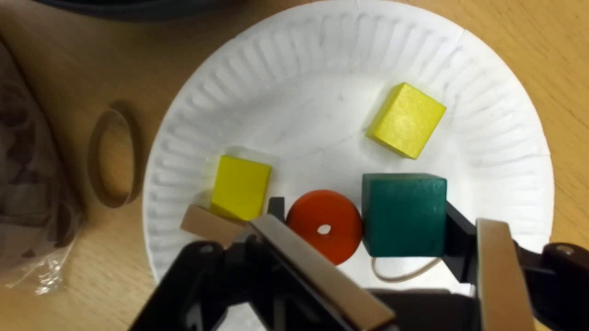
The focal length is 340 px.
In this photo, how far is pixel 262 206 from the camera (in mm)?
183

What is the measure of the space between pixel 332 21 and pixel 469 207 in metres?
0.132

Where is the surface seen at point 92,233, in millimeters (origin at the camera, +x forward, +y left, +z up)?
(193, 116, -38)

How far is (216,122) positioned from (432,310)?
0.437ft

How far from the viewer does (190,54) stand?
0.606ft

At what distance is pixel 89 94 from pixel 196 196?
8.1 cm

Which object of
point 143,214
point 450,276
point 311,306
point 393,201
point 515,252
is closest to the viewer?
point 311,306

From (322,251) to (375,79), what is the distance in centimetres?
9.8

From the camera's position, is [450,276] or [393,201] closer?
[393,201]

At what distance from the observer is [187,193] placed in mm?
181

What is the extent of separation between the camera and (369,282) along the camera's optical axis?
202mm

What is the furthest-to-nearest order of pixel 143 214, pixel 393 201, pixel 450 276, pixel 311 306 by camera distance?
pixel 450 276 > pixel 143 214 > pixel 393 201 > pixel 311 306

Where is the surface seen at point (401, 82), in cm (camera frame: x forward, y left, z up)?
(18.4, -5.8, 4.7)

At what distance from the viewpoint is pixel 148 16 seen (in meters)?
0.130

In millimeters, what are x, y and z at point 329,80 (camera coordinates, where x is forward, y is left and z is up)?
(183, -18, 47)

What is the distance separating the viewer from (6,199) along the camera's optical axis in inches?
5.71

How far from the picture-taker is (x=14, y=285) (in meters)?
0.192

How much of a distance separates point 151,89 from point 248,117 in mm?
56

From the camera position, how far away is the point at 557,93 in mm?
199

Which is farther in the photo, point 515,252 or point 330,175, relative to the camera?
point 330,175

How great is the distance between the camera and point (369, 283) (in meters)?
0.202

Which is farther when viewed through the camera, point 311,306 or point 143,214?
point 143,214

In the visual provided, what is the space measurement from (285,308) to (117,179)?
0.139 metres
